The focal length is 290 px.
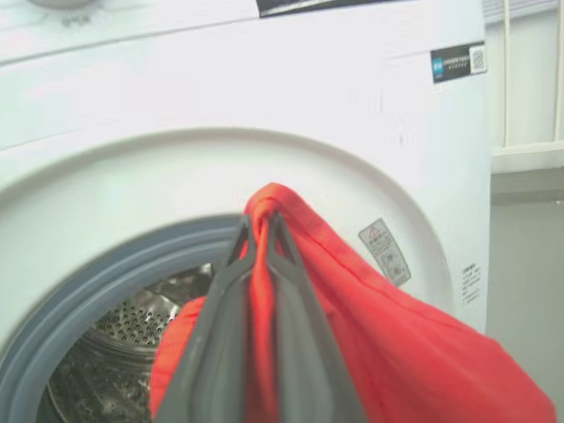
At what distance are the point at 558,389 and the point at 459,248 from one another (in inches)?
26.23

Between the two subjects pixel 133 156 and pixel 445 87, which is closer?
pixel 133 156

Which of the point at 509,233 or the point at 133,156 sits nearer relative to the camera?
the point at 133,156

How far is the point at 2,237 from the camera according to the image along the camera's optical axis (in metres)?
0.156

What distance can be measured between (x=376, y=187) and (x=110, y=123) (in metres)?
0.196

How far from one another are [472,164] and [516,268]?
1027 mm

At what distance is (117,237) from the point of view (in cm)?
18.2

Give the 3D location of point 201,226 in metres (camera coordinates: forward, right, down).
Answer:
(0.200, -0.056, 0.011)

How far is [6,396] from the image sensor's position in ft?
0.596

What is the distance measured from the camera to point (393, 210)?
0.856ft

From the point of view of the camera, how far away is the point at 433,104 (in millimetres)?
229

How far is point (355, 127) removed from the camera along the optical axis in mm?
207

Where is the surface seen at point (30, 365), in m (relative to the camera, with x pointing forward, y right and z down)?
(0.183, -0.168, 0.104)

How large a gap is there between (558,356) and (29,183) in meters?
1.056

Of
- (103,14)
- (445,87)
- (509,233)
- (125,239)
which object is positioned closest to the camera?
(103,14)

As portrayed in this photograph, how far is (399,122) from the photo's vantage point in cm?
22.1

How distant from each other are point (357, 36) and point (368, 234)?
157mm

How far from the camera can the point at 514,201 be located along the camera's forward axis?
4.777 ft

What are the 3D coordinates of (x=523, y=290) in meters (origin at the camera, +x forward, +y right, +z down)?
(0.938, 0.761, 0.250)

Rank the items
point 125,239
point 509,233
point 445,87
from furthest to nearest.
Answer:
1. point 509,233
2. point 445,87
3. point 125,239

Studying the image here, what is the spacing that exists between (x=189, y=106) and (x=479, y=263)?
1.040 feet

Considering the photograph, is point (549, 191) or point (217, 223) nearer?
point (217, 223)

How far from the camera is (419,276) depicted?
0.995 ft
